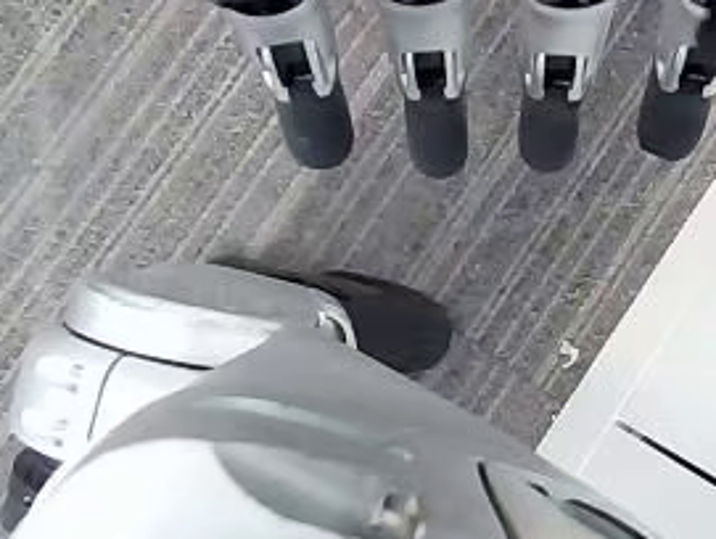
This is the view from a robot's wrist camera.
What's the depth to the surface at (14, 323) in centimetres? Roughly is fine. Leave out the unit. 63
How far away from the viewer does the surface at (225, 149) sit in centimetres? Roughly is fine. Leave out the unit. 62
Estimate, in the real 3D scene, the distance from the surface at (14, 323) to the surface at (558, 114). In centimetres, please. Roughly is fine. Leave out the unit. 53
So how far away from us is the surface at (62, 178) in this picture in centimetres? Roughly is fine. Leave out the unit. 63
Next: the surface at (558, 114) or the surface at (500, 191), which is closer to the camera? surface at (558, 114)
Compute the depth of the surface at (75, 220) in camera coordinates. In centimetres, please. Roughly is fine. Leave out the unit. 63
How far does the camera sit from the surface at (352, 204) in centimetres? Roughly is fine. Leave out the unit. 63
